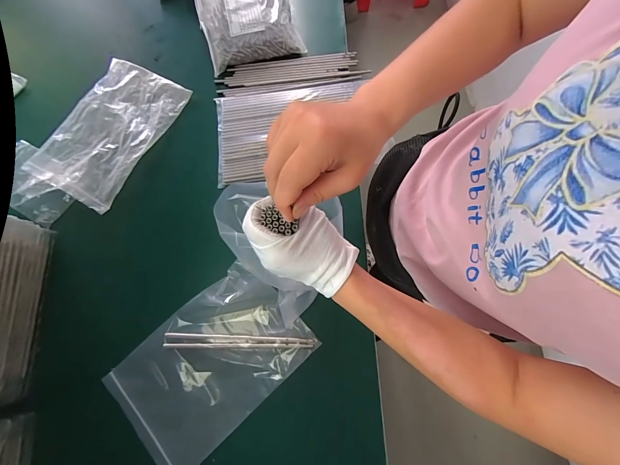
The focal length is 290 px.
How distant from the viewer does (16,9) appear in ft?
2.532

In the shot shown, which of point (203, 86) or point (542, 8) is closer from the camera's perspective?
point (542, 8)

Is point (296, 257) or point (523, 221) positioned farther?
point (296, 257)

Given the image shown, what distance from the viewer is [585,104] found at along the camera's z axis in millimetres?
163

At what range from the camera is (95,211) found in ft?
1.722

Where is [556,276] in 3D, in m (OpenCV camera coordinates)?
(0.143, 0.025, 0.170)

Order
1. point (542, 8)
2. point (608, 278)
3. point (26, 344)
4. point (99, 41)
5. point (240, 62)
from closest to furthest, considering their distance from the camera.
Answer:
point (608, 278)
point (542, 8)
point (26, 344)
point (240, 62)
point (99, 41)

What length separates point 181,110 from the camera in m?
0.578

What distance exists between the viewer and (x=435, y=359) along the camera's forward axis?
0.854 ft

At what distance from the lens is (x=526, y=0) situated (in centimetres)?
25.4

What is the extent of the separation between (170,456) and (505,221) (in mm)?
535

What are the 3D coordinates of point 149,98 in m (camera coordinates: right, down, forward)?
(-0.320, -0.267, 0.584)

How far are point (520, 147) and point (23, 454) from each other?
72.5 centimetres

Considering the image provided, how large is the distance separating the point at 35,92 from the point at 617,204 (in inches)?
48.37

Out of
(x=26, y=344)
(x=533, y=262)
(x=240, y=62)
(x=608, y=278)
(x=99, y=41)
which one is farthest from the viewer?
(x=99, y=41)

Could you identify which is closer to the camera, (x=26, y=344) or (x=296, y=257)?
(x=296, y=257)

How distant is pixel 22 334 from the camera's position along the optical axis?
0.468 meters

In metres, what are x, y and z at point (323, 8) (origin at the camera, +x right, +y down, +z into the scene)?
(0.028, -0.485, 0.634)

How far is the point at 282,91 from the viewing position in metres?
0.571

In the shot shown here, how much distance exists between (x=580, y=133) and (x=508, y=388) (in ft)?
0.644

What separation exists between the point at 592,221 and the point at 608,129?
0.049 meters

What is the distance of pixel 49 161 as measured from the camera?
551 millimetres

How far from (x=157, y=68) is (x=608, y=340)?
2.485ft
